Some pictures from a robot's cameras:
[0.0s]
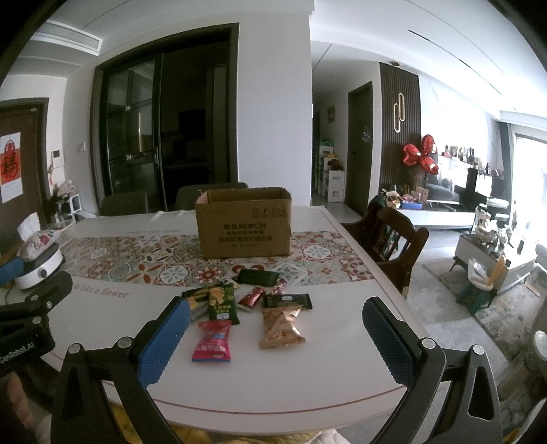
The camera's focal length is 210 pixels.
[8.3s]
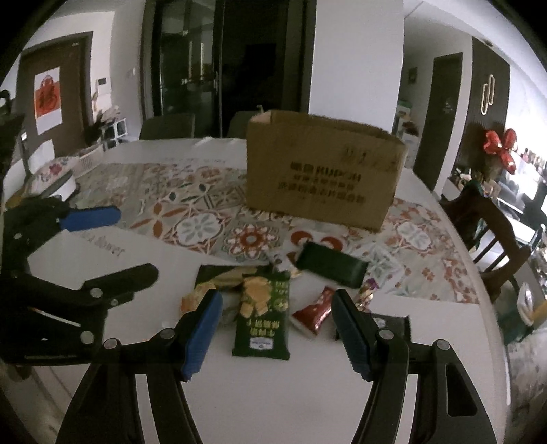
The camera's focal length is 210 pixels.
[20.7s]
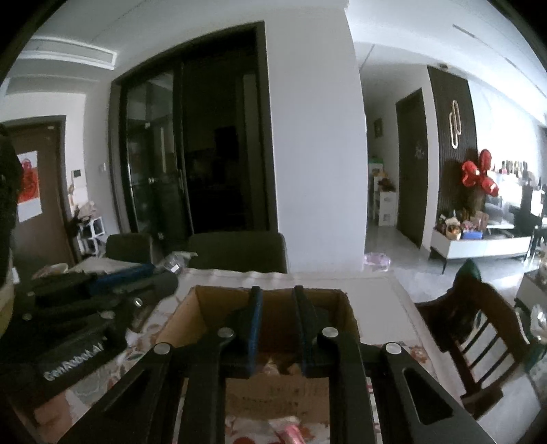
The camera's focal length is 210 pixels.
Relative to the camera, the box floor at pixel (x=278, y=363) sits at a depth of 30 centimeters.
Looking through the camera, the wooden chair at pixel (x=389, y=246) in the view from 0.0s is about 73 centimeters away.
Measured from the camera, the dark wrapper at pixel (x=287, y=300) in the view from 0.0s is 37 centimeters away.
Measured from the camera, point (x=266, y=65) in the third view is 105 centimeters away.
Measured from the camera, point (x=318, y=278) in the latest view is 60 centimeters away.
